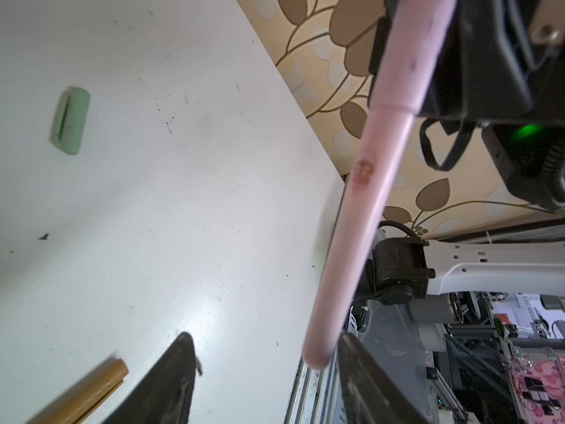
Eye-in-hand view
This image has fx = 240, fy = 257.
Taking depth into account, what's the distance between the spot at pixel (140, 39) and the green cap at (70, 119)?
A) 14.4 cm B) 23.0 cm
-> A
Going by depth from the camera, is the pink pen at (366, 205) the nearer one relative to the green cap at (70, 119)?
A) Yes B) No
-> A
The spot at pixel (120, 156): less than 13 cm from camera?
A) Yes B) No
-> B
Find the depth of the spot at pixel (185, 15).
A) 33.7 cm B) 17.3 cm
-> A
